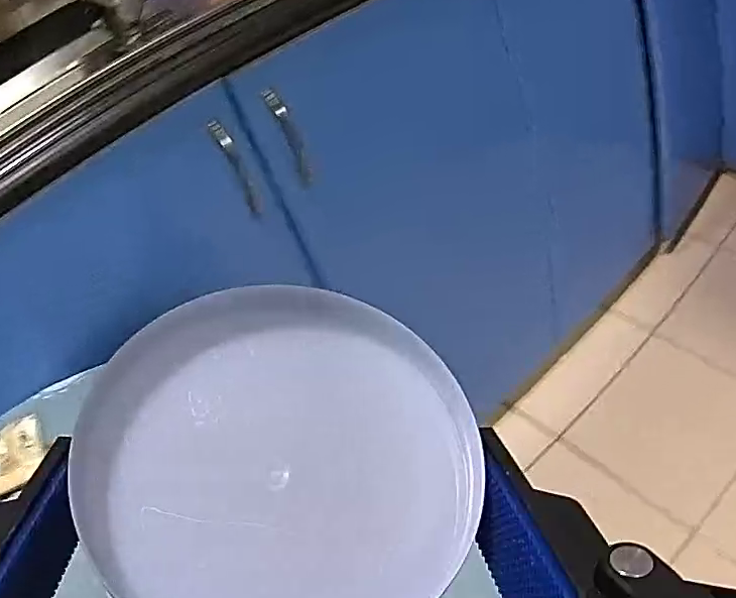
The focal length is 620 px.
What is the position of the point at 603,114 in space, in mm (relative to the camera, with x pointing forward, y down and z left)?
(931, -293, -392)

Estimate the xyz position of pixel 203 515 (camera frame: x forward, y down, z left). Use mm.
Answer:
(93, 35, 26)

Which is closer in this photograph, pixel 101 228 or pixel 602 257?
pixel 101 228

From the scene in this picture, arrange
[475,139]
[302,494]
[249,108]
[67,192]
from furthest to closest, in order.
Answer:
[475,139], [249,108], [67,192], [302,494]

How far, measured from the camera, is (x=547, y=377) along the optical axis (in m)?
1.105

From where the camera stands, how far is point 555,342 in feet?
3.580

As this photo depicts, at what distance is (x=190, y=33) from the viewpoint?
56.2cm

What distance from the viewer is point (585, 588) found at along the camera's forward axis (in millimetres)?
76

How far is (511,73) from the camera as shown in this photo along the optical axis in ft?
2.512

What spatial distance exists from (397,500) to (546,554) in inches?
1.06

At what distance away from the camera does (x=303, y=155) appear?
0.621m

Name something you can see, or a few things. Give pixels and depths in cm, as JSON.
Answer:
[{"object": "white round lid", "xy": [276, 482], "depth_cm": 9.9}]

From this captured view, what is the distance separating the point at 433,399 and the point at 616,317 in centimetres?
115.6

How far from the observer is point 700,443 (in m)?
0.907

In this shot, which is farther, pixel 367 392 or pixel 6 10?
pixel 6 10

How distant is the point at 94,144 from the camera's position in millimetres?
487

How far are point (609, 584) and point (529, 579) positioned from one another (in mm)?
15

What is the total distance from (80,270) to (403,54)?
1.353 feet
